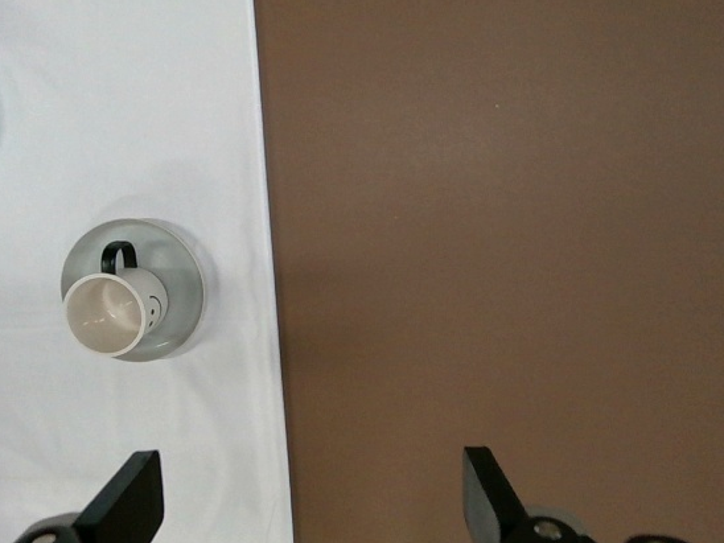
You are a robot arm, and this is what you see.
**Can you tell how far the mug is from the camera? Reply in plain English.**
Its depth is about 652 mm.

**distance from camera to the gray plate? Reply in plain English.**
About 646 mm from the camera.

